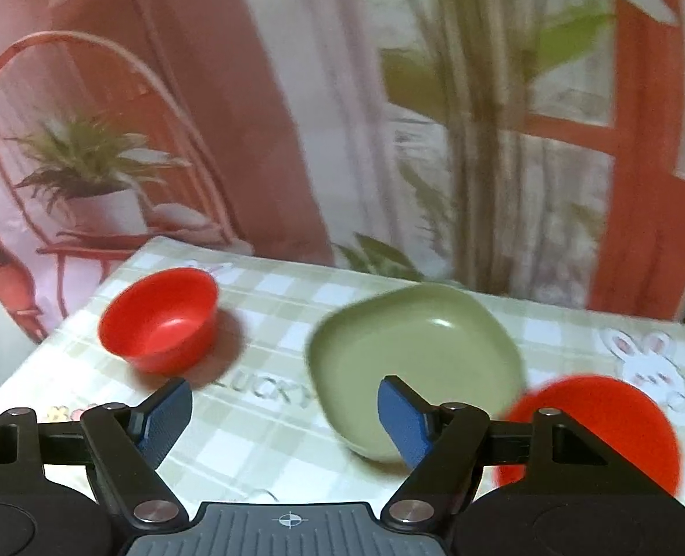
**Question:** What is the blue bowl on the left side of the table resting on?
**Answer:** The bowl on the left is red, not blue, and it's resting on a checked cloth.

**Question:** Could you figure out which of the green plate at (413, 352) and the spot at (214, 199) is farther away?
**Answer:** spot at (214, 199)

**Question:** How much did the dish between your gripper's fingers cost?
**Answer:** I can't tell what the dish cost from a photo.

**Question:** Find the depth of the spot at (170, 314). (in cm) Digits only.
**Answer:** 41.1

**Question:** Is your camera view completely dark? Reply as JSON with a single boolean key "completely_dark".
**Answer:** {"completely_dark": false}

